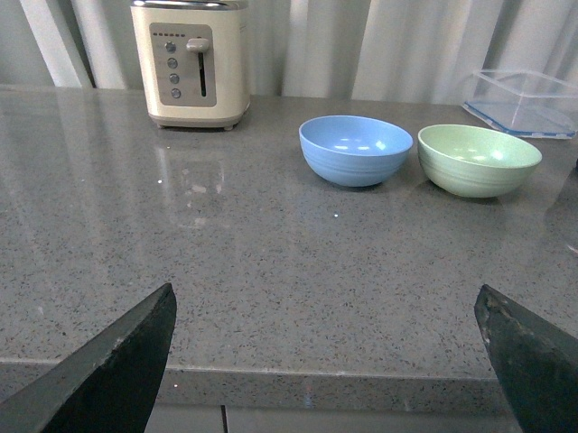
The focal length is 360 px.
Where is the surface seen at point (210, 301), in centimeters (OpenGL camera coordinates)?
(-5.8, -5.9, -26.6)

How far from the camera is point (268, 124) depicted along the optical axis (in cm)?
62.6

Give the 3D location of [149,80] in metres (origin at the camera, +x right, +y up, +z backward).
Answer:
(-0.204, 0.207, -0.523)

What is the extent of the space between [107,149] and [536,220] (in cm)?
54.8

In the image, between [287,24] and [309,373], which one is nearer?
[309,373]

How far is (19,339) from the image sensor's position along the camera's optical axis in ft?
0.76

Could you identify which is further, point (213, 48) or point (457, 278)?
point (213, 48)

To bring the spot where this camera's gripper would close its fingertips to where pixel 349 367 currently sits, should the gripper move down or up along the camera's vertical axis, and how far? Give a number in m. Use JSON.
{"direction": "down", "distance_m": 0.070}

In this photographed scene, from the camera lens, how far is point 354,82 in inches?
30.40

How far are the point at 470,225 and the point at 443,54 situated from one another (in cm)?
51.5

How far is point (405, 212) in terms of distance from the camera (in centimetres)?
38.9

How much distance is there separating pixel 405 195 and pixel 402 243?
100 millimetres

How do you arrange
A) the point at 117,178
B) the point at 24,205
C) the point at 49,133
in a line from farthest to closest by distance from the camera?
the point at 49,133, the point at 117,178, the point at 24,205

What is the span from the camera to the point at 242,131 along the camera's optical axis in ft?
1.92

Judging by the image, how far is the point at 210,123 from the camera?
1.820ft

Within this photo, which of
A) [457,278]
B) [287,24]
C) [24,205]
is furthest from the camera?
[287,24]

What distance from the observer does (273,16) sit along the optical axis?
2.353 feet

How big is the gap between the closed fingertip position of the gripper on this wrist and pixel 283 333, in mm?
153

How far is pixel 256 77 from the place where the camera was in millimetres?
776

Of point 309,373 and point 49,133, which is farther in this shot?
point 49,133

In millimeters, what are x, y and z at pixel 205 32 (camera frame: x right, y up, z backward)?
(-113, 258, -486)

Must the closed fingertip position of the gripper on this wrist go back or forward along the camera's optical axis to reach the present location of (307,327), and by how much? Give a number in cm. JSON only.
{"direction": "forward", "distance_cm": 14.9}

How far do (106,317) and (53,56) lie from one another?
2.459 feet

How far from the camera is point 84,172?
441mm

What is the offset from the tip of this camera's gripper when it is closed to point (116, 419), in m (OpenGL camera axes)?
(-0.044, -0.019, 0.029)

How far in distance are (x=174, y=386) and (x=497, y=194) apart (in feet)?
1.21

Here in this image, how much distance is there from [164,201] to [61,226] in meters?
0.10
